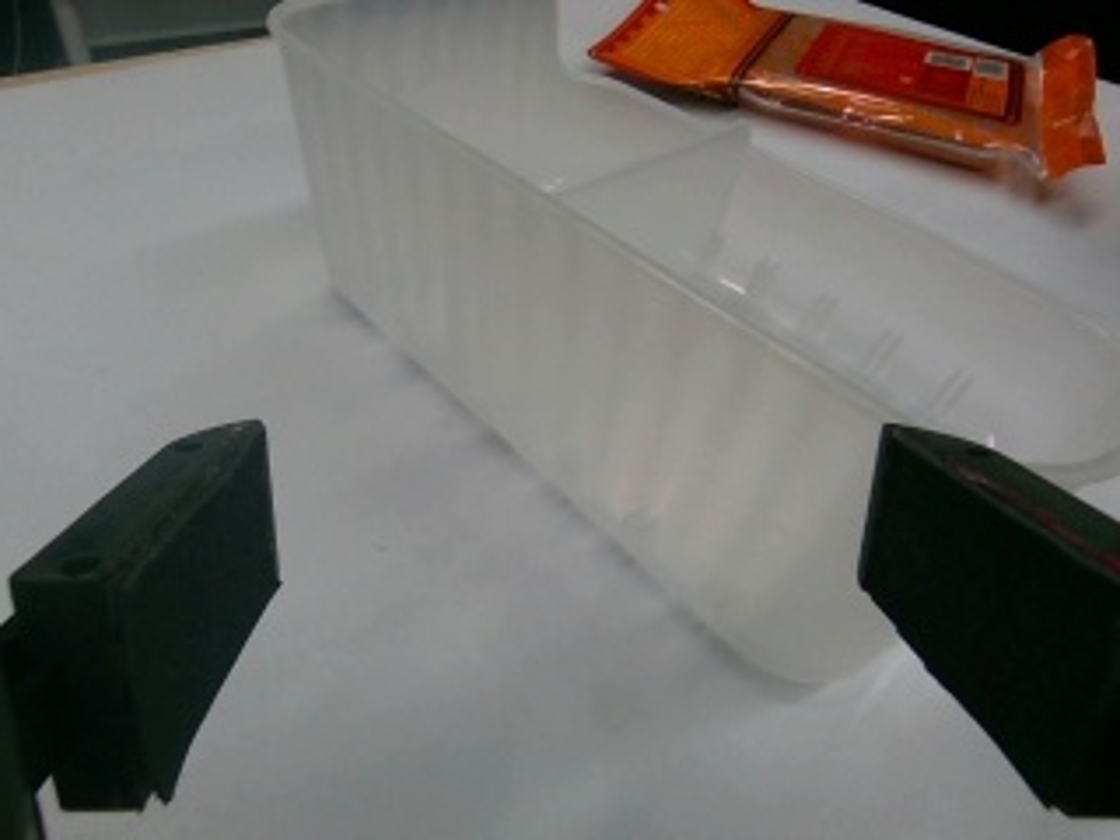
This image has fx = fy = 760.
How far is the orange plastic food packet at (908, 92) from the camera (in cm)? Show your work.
True size ≈ 25.2 cm
Endpoints: (598, 60), (1093, 111)
Size in the image = √((1093 - 598)² + (111 - 60)²) = 498 px
Depth = focal length × true size / size in the image = 760 × 25.2 / 498 = 38.5 cm
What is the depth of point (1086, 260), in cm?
33.4
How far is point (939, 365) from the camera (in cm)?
24.5
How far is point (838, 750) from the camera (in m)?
0.174
